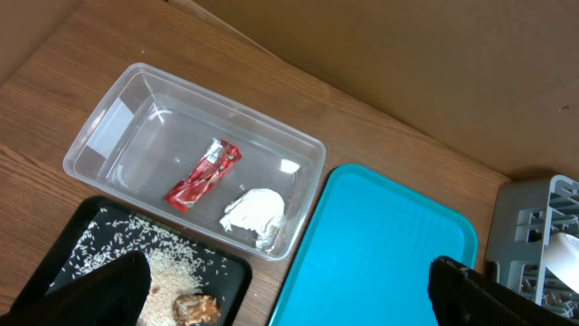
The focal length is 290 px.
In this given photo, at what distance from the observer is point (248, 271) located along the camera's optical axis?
0.466 m

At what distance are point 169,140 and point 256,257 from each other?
24.6 cm

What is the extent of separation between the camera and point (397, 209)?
0.544 m

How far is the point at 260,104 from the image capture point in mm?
559

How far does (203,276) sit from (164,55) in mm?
404

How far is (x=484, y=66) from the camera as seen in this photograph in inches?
16.28

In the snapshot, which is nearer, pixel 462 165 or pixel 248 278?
pixel 248 278

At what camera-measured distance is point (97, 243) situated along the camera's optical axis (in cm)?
44.2

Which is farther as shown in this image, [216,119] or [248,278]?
[216,119]

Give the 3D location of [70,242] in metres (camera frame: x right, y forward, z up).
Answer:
(-0.327, 0.431, -0.116)

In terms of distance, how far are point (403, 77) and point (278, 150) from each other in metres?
0.249

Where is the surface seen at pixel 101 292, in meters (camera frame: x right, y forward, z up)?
(-0.046, 0.072, -0.031)

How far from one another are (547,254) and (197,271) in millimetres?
554

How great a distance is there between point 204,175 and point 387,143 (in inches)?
13.97

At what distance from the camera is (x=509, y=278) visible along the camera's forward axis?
491 mm

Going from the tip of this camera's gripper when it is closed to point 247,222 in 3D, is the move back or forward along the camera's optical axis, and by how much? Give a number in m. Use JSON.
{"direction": "forward", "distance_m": 0.357}

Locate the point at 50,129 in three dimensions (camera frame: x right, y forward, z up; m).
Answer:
(-0.395, 0.478, 0.057)

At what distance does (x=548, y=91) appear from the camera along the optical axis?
403mm

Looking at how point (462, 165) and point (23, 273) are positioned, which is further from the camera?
point (462, 165)

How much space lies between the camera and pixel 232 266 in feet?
1.530

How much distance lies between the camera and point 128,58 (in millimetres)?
538

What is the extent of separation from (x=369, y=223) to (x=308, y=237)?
4.58 inches

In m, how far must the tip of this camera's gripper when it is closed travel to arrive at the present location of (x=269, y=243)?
0.372

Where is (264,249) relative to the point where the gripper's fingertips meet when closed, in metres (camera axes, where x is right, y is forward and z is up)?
(-0.040, 0.362, -0.099)

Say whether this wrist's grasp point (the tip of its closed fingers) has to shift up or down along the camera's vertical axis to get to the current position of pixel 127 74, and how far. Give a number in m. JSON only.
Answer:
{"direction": "up", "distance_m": 0.161}
